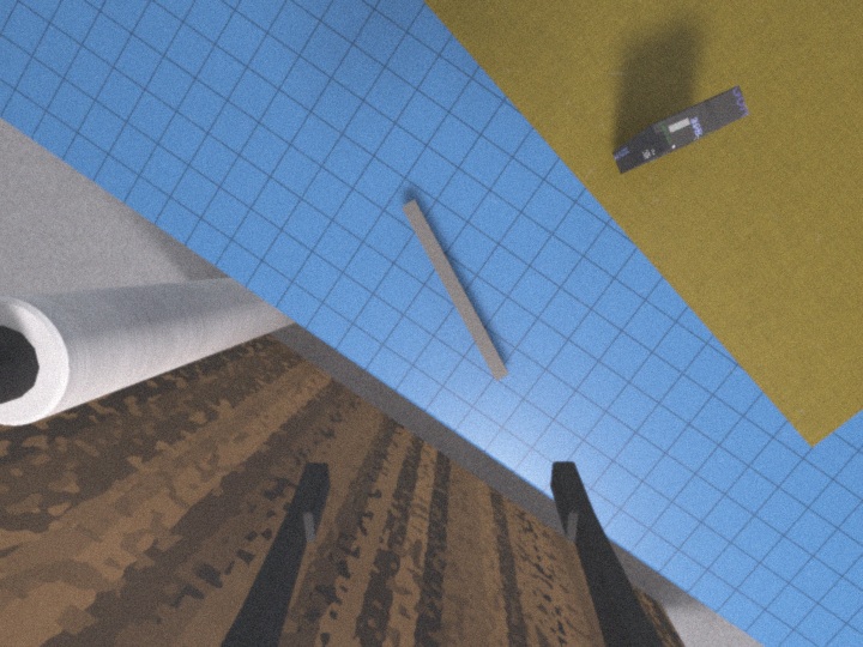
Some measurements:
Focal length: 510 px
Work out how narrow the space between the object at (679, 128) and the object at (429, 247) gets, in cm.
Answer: 12.3 cm
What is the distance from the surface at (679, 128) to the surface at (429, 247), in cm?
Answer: 15.2 cm
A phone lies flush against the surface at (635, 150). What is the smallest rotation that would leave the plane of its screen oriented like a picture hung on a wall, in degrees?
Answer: 0°
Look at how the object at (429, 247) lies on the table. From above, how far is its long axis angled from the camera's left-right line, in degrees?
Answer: 61°
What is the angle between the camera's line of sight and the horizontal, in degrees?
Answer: 82°
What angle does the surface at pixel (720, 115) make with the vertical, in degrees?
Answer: 90°
